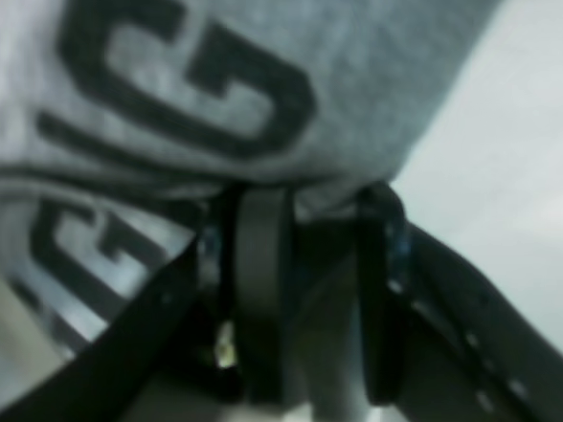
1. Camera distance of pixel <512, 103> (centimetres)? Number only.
11.9
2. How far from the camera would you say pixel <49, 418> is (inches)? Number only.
2.4
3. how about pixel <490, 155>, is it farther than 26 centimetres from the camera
no
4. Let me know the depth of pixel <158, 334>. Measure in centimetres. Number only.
7.7
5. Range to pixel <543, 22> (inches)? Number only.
4.5
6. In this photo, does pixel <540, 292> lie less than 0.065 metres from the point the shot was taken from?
no
